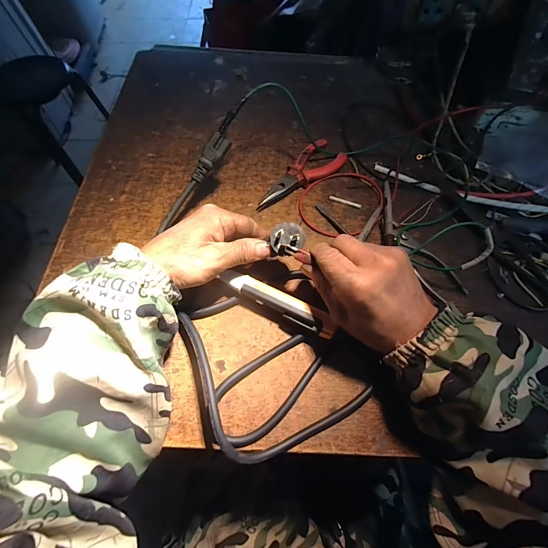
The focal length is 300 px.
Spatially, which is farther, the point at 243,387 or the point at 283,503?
the point at 283,503

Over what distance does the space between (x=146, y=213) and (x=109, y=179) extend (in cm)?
7.7

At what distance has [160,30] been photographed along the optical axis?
2028mm

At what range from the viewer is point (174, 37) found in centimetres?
201.3

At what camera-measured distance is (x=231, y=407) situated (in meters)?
0.288

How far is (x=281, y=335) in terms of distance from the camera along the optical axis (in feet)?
1.047

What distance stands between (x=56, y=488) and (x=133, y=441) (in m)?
0.056

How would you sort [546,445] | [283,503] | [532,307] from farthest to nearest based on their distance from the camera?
[283,503], [532,307], [546,445]

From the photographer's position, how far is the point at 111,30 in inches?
78.63

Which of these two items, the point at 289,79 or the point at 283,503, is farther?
the point at 289,79

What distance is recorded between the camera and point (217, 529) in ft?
1.415

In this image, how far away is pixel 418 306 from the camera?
0.810 feet

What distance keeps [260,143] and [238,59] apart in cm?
20.6

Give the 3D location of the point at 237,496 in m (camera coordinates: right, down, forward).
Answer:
(-0.056, 0.341, 0.452)

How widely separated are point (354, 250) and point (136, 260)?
185mm

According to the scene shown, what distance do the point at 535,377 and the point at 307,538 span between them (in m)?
0.383

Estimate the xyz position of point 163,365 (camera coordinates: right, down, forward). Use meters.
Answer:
(-0.111, 0.092, 0.301)

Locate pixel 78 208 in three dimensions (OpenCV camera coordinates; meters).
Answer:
(-0.243, -0.081, 0.379)

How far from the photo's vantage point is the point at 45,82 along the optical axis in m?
1.256

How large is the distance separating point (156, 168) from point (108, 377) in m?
0.291

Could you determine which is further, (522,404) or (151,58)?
(151,58)

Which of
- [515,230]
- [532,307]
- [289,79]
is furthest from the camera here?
[289,79]

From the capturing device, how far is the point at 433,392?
22.0 centimetres
